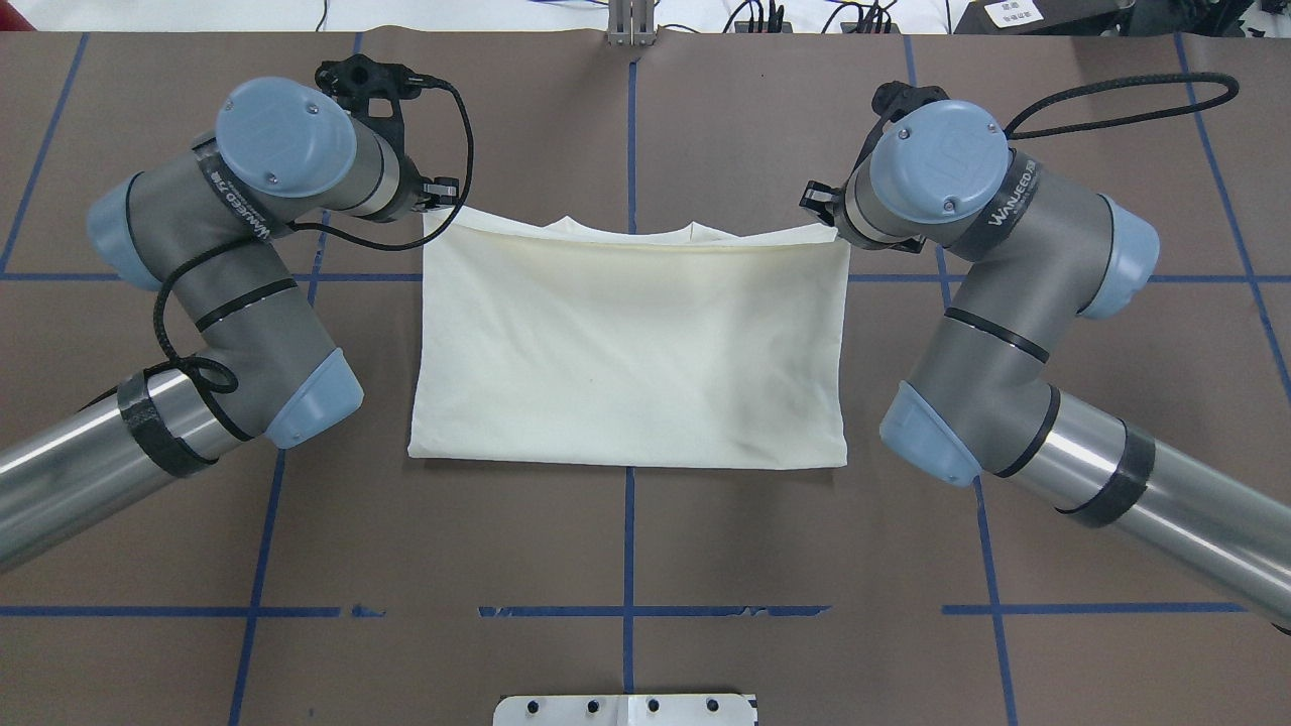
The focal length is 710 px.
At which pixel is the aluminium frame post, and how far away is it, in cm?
(630, 22), 99.1 cm
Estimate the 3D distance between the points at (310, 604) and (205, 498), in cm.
17.4
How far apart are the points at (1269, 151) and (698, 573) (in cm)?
98.0
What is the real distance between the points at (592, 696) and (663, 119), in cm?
73.4
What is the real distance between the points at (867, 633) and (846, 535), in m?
0.103
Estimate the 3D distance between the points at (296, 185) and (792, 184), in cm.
65.2
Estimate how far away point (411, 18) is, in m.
1.187
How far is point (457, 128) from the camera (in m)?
0.981
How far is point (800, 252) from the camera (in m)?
0.815
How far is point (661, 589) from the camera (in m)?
0.763
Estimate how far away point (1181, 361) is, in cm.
86.4
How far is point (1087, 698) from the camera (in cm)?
73.4
